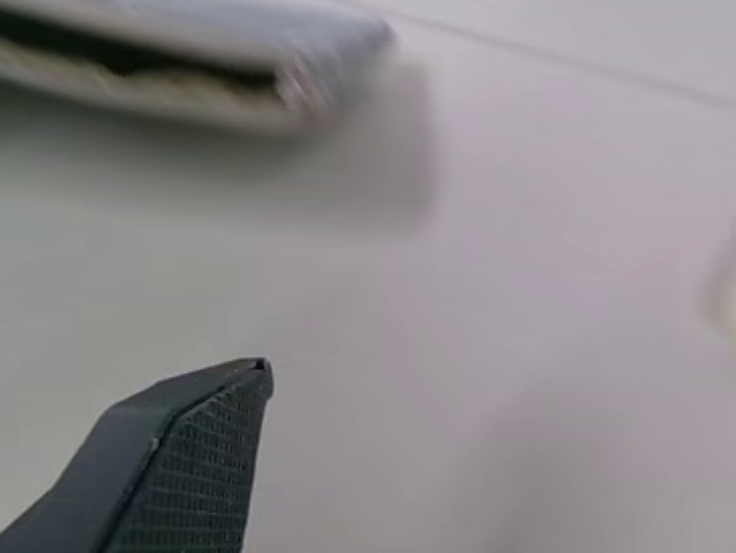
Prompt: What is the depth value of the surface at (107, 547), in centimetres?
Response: 6.1 centimetres

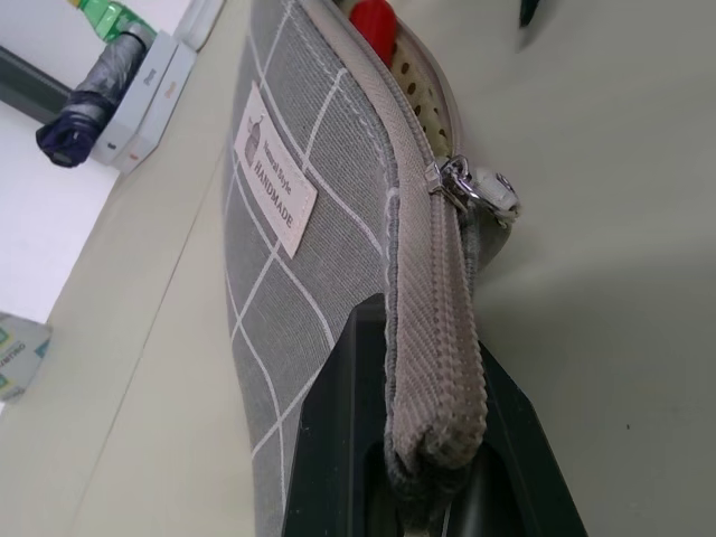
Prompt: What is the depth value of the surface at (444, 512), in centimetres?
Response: 6.1 centimetres

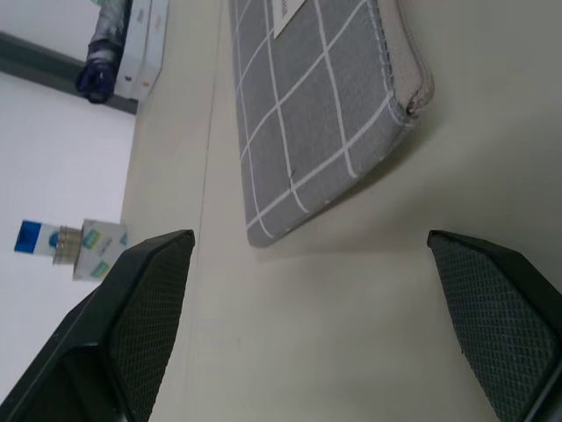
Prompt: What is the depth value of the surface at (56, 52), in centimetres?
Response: 77.8 centimetres

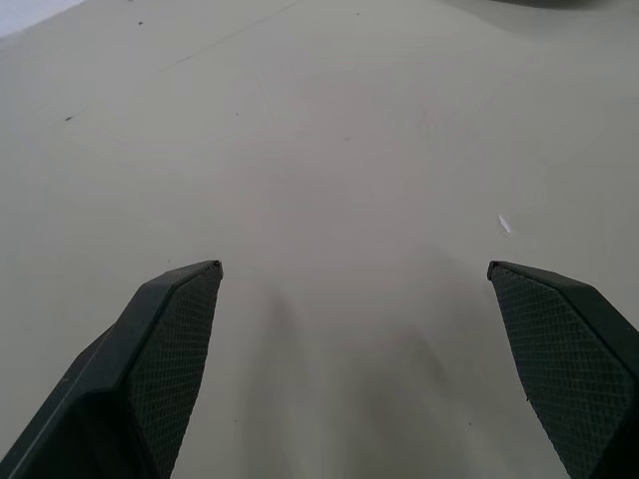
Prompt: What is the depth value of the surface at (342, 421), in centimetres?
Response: 10.4 centimetres

